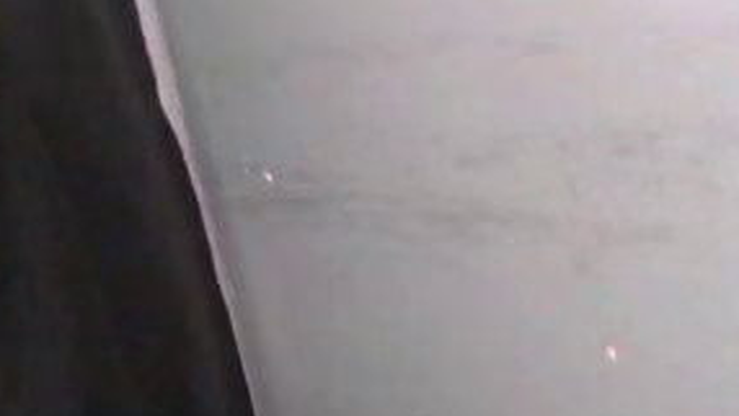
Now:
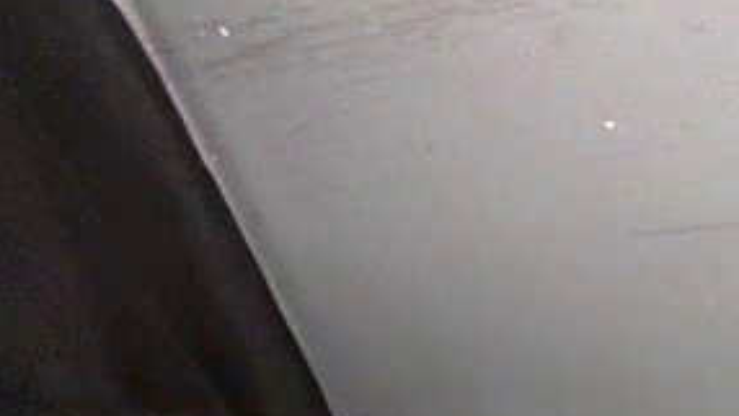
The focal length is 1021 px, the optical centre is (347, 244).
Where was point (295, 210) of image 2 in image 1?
[293, 351]
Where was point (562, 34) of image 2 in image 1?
[582, 264]
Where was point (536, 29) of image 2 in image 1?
[559, 254]
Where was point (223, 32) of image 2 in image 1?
[267, 177]
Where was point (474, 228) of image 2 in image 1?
[460, 412]
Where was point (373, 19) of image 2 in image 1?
[410, 204]
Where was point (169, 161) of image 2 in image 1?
[185, 280]
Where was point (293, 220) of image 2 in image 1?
[288, 359]
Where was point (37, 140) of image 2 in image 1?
[66, 235]
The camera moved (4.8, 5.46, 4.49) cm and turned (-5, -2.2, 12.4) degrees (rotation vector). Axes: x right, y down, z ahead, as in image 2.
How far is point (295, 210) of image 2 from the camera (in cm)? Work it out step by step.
Same point in image 1: (293, 351)
Lens distortion: small
Corrected for the turn = (293, 351) rotated by (5, 2.2, -12.4) degrees = (347, 267)
Disparity in y = 267 − 210 = 57 px
Pixels from centre = 267 − 244 = 23 px
Depth = (focal length × move down − pixels from centre × move ahead) / disparity = (1021 × 5.46 − 23 × 4.49) / 57 = (5574.66 − 103.27) / 57 = 5471.39 / 57 = 96.0 cm
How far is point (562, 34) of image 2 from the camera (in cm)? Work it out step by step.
Same point in image 1: (582, 264)
Lens distortion: small
Corrected for the turn = (582, 264) rotated by (5, 2.2, -12.4) degrees = (614, 119)
Disparity in y = 119 − 34 = 85 px
Pixels from centre = 119 − 244 = -125 px
Depth = (focal length × move down − pixels from centre × move ahead) / disparity = (1021 × 5.46 − (-125) × 4.49) / 85 = (5574.66 − (-561.25)) / 85 = 6135.91 / 85 = 72.2 cm
